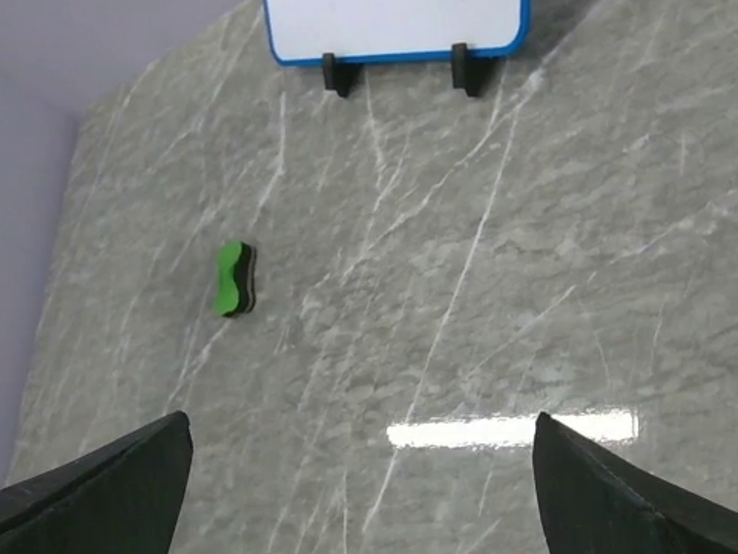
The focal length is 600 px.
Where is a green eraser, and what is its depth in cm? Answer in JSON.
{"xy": [237, 258], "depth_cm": 57.1}
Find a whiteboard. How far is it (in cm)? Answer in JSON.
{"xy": [365, 26], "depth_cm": 50.6}
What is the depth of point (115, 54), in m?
0.829
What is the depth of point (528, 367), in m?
0.390
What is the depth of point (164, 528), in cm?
13.2
